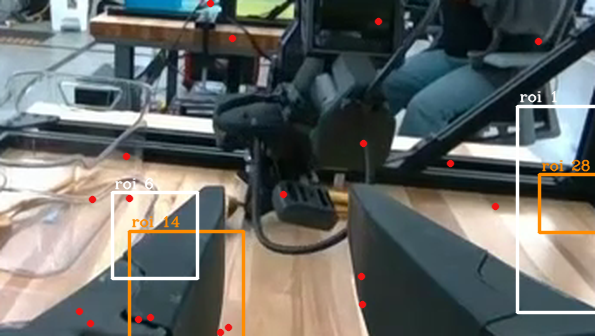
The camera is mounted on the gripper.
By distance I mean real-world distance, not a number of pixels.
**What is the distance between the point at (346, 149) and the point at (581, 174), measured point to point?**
~424 millimeters.

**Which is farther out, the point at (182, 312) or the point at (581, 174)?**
The point at (581, 174).

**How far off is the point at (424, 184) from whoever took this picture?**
~720 millimeters.

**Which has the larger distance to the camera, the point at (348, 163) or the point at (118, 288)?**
The point at (348, 163).

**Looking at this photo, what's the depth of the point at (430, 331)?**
~76 millimeters.

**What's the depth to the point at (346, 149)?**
~425 millimeters.

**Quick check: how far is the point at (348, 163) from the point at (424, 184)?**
~314 millimeters.

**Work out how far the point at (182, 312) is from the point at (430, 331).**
~32 millimeters.

